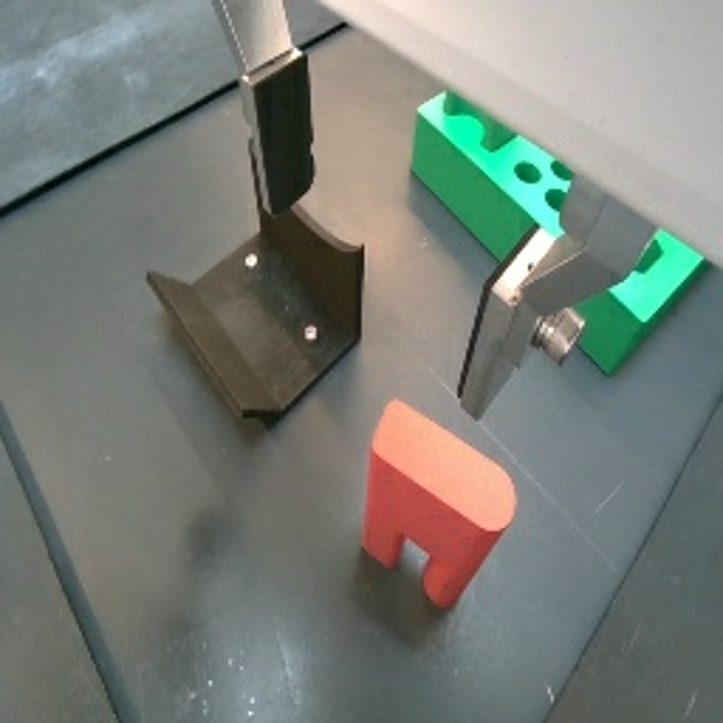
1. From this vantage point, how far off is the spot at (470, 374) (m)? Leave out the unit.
0.134
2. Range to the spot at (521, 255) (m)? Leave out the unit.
0.111
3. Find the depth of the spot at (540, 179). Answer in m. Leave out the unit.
0.354
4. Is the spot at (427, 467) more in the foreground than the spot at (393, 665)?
Yep.
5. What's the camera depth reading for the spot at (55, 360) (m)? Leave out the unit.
0.330
